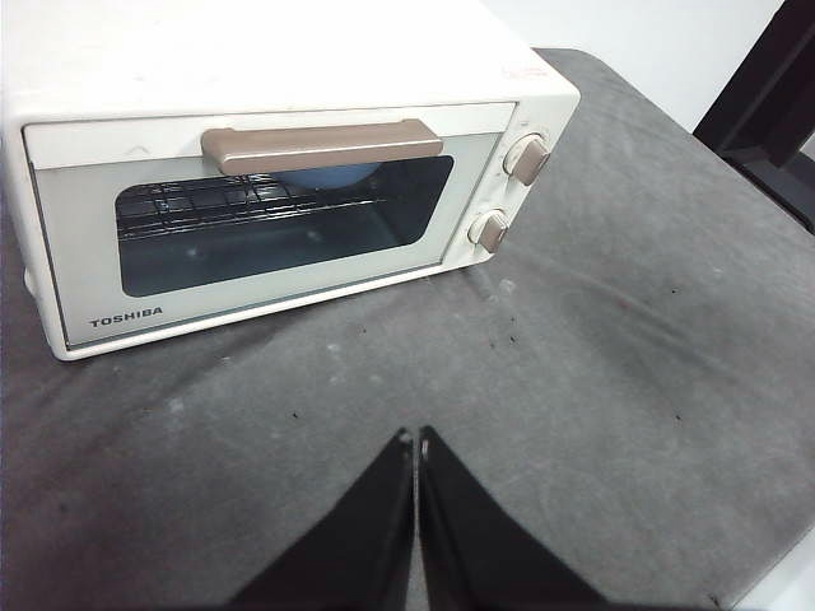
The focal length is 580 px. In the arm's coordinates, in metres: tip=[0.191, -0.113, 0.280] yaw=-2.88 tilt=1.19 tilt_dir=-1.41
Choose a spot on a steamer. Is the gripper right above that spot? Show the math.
Steamer: at (255, 50)
Going straight down, the gripper lands: below the picture
Offset right in the picture ≈ -0.084 m
Offset up in the picture ≈ 0.261 m
Picture right, in the arm's axes = (cos(yaw), sin(yaw)) = (cos(-2.88), sin(-2.88)) = (-0.966, -0.259)
Picture up, in the arm's axes = (-sin(yaw), cos(yaw)) = (0.259, -0.966)
Move = offset right × picture right + offset up × picture up = -0.084 × (-0.966, -0.259) + 0.261 × (0.259, -0.966) = (0.149, -0.230) m
Goal = tip + move = (0.191, -0.113) + (0.149, -0.230) = (0.340, -0.343) m
Length of the move = √(0.149² + (-0.230)²) = 0.274 m
Lined up (within 0.02 m)? 0.274 ≥ 0.02, so no
